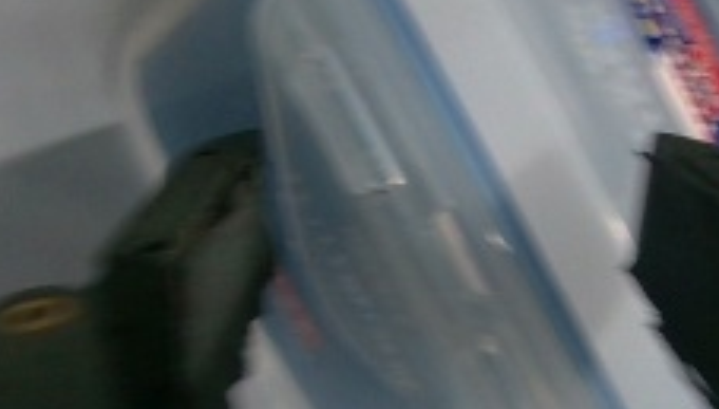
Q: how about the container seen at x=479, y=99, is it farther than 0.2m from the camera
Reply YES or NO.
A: NO
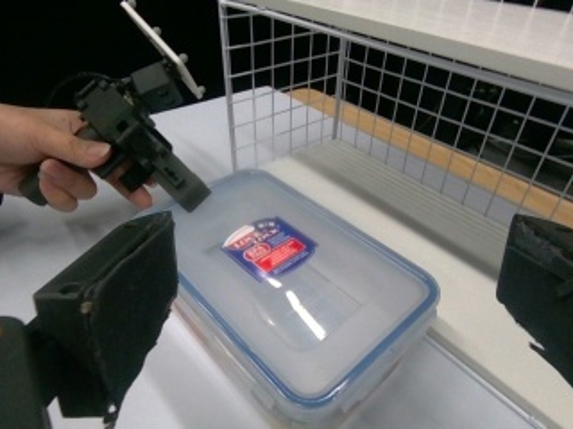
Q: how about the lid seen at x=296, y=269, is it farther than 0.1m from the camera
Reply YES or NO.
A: YES
